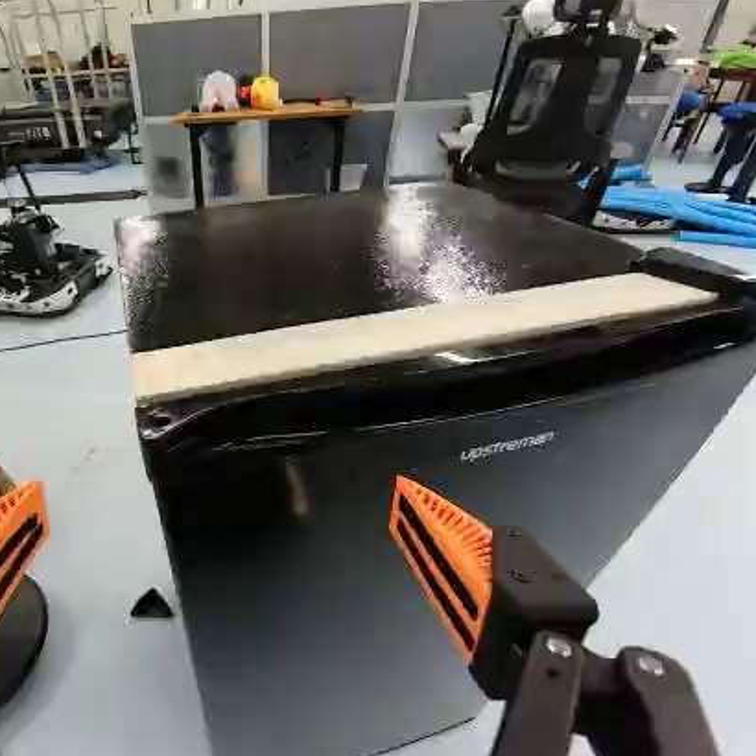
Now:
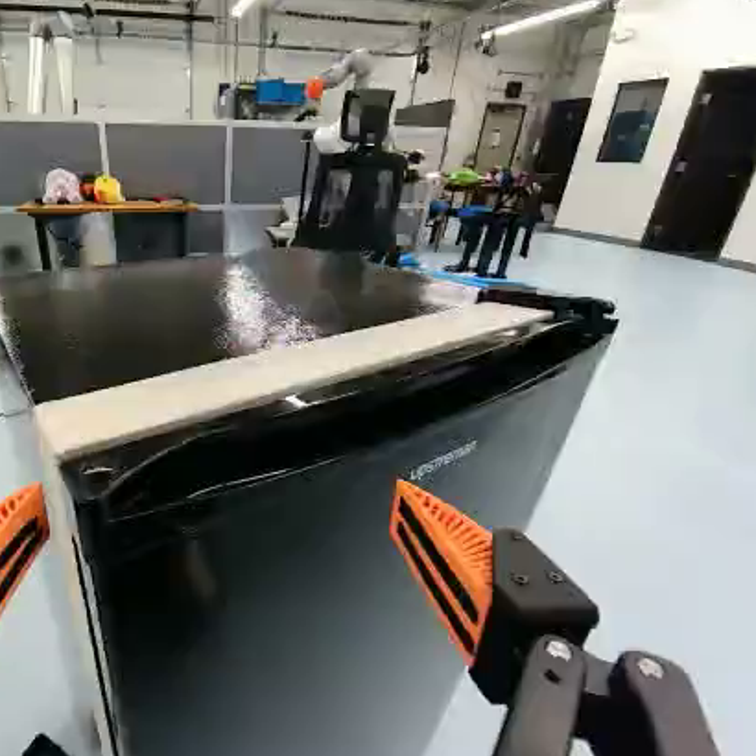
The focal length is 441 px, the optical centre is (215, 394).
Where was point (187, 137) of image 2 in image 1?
[360, 22]
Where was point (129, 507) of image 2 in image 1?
[184, 446]
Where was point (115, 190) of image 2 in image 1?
[272, 93]
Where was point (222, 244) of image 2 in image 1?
[386, 154]
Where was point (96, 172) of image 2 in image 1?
[255, 73]
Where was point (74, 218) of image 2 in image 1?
[228, 127]
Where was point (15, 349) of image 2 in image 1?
[127, 298]
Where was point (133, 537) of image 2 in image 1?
[182, 467]
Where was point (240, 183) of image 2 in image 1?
[419, 75]
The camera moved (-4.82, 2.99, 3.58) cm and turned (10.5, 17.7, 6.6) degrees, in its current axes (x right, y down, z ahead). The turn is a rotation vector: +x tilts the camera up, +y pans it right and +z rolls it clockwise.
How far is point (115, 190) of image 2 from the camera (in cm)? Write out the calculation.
Same point in image 1: (272, 93)
Lens distortion: small
With the camera's turn undone = (272, 93) rotated by (-10.5, -17.7, -6.6) degrees = (108, 199)
Shift in y = 199 - 190 = 9 px, too small to triangulate
Estimated depth ~ 264.7 cm
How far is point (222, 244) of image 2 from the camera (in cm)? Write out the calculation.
Same point in image 1: (386, 154)
Lens distortion: small
With the camera's turn undone = (386, 154) rotated by (-10.5, -17.7, -6.6) degrees = (215, 252)
Shift in y = 252 - 244 = 8 px, too small to triangulate
Estimated depth ~ 332.7 cm
